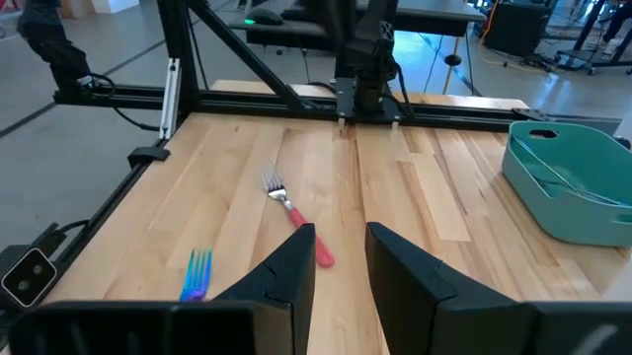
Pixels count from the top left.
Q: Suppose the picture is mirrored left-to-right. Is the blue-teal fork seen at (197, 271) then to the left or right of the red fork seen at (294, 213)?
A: Right.
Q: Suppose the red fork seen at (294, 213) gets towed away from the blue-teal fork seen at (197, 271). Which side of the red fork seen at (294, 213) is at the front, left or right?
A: Right.
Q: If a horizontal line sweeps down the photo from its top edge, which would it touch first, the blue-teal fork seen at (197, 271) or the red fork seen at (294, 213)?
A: The red fork.
